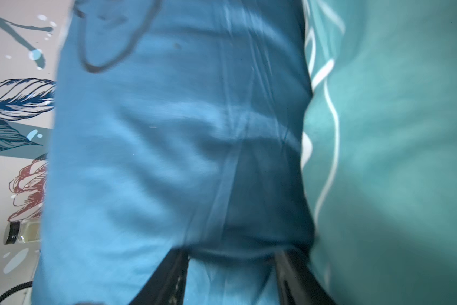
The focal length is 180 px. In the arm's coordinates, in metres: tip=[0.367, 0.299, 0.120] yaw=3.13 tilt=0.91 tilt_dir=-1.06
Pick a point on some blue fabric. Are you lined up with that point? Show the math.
Blue fabric: pixel (174, 155)
Where the gripper would land, going straight down: (232, 245)
Offset right in the image: about -0.021 m
Offset up in the image: about 0.042 m
Image right, in the arm's axes = (cos(yaw), sin(yaw)) = (cos(3.13), sin(3.13)) = (-1.000, 0.012)
Image up, in the arm's axes = (-sin(yaw), cos(yaw)) = (-0.012, -1.000)
Move = offset right * image right + offset up * image up = -0.021 * (-1.000, 0.012) + 0.042 * (-0.012, -1.000) = (0.020, -0.042) m
Target = tip + move = (0.367, 0.299) + (0.020, -0.042) = (0.387, 0.257) m
Length of the move = sqrt(0.020^2 + (-0.042)^2) = 0.047 m
Lined up (within 0.02 m)? 0.047 >= 0.02, so no
